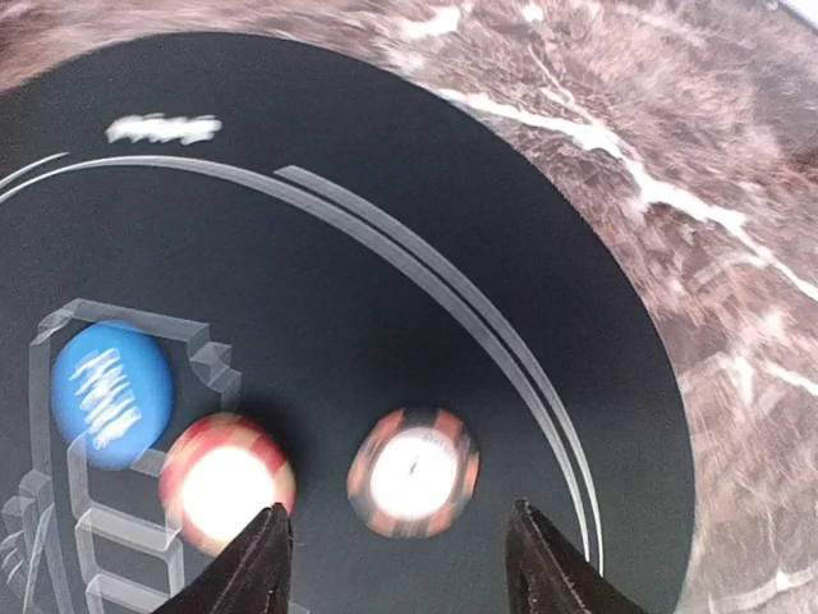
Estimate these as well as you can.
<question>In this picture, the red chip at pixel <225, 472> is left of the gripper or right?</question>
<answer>left</answer>
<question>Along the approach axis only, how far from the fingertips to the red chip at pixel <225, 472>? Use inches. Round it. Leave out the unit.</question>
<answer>1</answer>
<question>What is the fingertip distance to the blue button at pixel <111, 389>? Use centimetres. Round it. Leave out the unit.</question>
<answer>11</answer>
